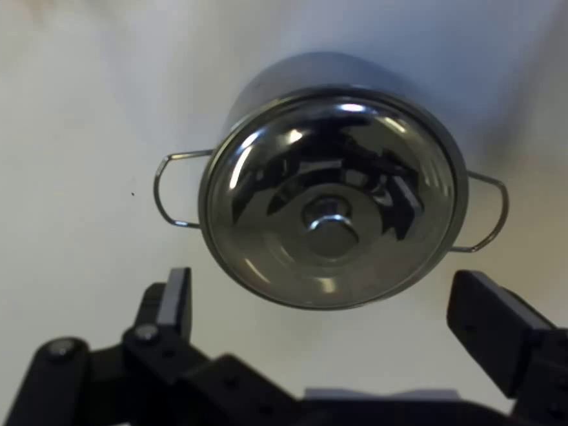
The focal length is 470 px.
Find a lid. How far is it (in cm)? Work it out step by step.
Location: (332, 278)
Opposite edges: (205, 170), (461, 227)
Size in pixels = sqrt((461 - 205)^2 + (227 - 170)^2) = 262 px
Physical size: about 9.2 cm
Distance = focal length * physical size / size in pixels = 470 * 9.2 / 262 = 16.5 cm
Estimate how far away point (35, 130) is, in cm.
24.5
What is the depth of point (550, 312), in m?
0.274
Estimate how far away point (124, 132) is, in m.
0.241
